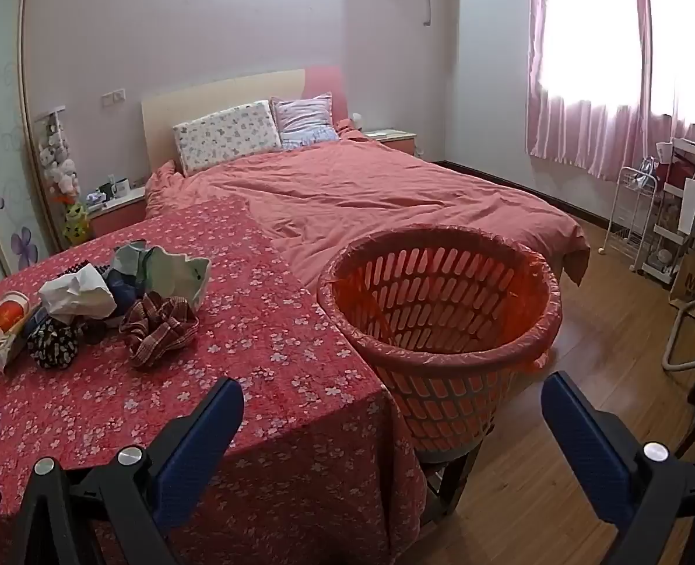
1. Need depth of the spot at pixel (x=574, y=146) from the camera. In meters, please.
About 1.944 m
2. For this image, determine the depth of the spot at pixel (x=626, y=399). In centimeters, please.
About 89.2 cm
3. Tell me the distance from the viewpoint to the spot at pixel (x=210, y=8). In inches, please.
About 68.6 in
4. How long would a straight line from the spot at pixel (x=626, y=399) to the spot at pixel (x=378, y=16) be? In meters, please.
About 2.942 m
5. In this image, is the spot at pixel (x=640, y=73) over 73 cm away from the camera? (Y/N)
Y
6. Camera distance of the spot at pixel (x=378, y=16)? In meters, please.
About 2.266 m
